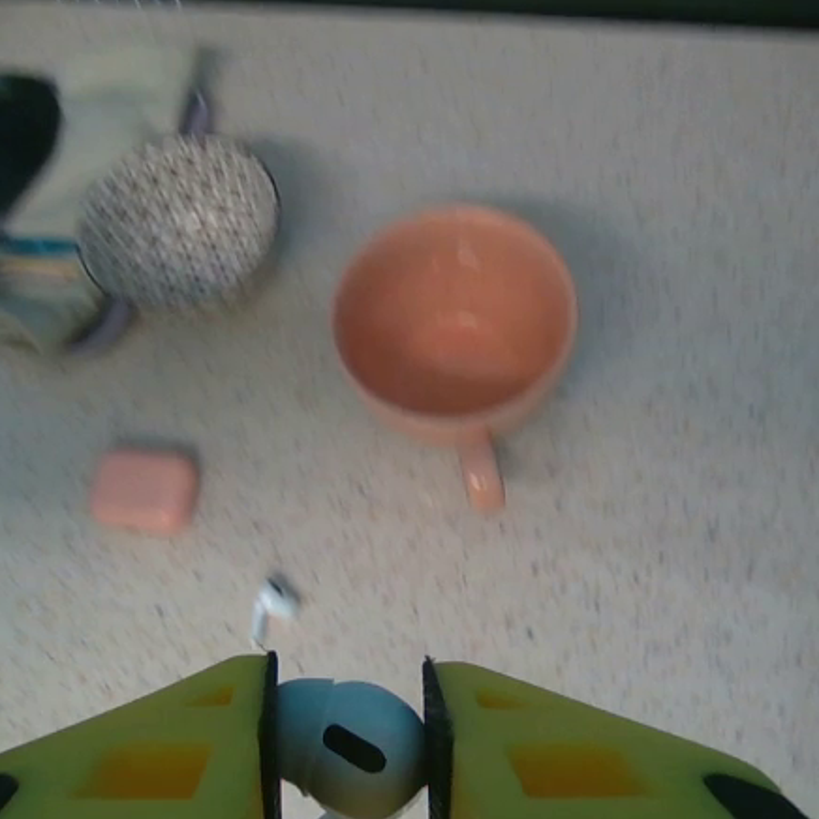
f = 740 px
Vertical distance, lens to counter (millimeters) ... 376
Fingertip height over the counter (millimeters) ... 278
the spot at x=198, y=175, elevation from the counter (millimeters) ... 42
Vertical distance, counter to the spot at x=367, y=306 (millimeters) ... 53
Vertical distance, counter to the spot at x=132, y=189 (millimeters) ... 49
